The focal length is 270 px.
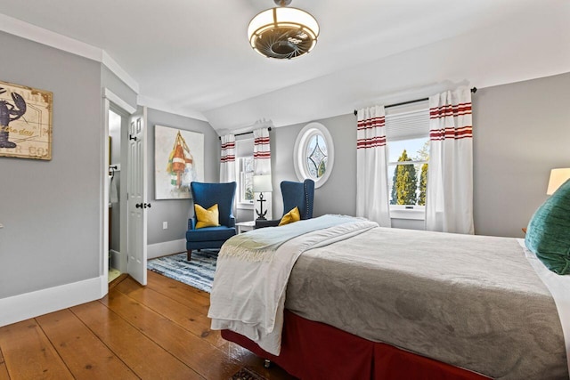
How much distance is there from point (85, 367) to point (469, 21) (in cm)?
379

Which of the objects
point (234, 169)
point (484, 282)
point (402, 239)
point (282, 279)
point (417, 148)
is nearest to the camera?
point (484, 282)

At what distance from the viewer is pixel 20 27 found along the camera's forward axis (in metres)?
2.32

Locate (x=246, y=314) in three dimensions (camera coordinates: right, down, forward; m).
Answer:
(-0.22, 0.70, 1.54)

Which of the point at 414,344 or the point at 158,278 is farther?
the point at 158,278

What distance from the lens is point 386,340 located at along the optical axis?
118 centimetres

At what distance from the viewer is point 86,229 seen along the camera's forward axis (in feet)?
8.98

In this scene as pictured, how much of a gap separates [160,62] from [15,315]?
2.74m

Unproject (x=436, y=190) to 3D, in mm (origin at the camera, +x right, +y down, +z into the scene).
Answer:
(1652, 0, 2986)

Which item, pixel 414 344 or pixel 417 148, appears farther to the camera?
pixel 417 148

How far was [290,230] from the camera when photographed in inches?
77.8

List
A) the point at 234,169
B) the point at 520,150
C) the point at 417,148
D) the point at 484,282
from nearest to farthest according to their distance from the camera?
1. the point at 484,282
2. the point at 520,150
3. the point at 417,148
4. the point at 234,169

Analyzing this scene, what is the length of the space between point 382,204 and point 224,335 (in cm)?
234

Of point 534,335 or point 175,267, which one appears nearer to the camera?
point 534,335

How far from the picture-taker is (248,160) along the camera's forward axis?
519cm

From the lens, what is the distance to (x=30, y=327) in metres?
2.21

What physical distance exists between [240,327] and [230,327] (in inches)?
3.5

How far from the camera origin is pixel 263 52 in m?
2.17

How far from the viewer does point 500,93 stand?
8.99 ft

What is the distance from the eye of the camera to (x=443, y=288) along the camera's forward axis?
1.09m

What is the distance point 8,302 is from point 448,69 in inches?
178

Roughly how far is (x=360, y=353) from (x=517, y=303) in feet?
2.16

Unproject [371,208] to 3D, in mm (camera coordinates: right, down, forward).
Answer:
(1068, 230, 3377)
